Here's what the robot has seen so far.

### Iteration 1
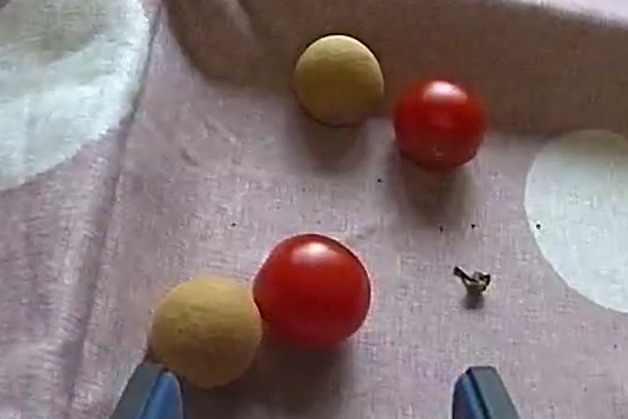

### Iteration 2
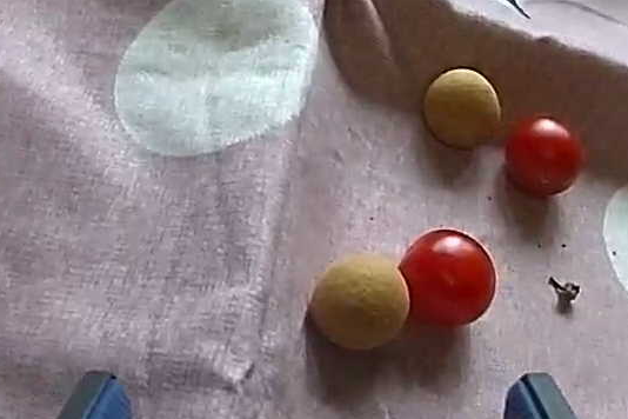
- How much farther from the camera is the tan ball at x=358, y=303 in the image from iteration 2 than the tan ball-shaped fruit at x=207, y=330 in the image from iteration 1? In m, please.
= 0.03
